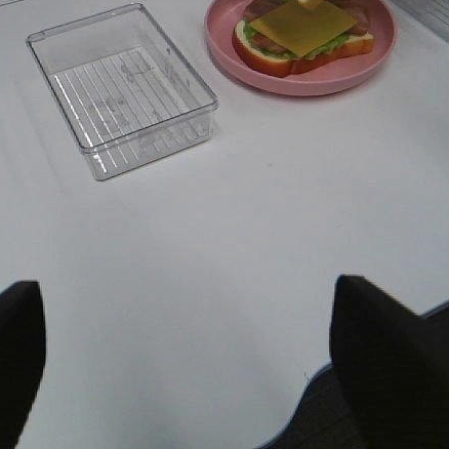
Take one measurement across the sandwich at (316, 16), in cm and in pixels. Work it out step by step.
Actual size ≈ 14.0 cm
Edge pixels: (242, 16), (368, 16)
Size in the image = 368 - 242 = 126 px
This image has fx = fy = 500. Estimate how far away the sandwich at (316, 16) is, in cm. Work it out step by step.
Distance from the camera = focal length · actual size / size in the image = 500 · 14.0 / 126 = 55.6 cm
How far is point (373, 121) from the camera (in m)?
0.504
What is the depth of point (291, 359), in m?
0.356
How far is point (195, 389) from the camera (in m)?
0.344
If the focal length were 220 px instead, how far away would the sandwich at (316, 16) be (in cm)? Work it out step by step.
Distance from the camera = focal length · actual size / size in the image = 220 · 14.0 / 126 = 24.4 cm
